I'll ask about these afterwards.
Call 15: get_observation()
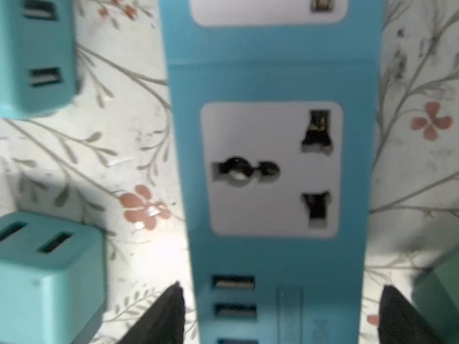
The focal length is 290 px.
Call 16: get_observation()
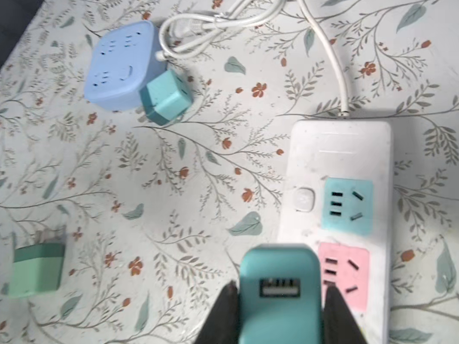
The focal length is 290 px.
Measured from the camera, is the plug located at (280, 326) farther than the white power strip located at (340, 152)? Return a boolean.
false
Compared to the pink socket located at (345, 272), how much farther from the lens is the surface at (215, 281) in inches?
My estimate is 3.2 in.
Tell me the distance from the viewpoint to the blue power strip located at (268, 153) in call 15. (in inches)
Its depth is about 2.8 in.
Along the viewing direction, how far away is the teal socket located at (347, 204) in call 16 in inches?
That's 7.6 in.
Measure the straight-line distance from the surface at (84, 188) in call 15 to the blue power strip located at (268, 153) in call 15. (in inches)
That's roughly 3.4 in.
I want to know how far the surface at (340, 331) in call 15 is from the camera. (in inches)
It's roughly 3.3 in from the lens.
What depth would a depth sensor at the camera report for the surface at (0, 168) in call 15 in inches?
5.2 in from the camera.
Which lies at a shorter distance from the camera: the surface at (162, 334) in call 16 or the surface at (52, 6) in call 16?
Should be the surface at (162, 334) in call 16.
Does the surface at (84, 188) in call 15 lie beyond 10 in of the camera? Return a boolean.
false
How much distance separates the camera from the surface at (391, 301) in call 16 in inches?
Roughly 7.6 in from the viewpoint.
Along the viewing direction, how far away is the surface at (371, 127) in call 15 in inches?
Around 2.4 in.
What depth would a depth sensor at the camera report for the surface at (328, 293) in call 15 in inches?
The camera is 3.2 in from the surface at (328, 293) in call 15.
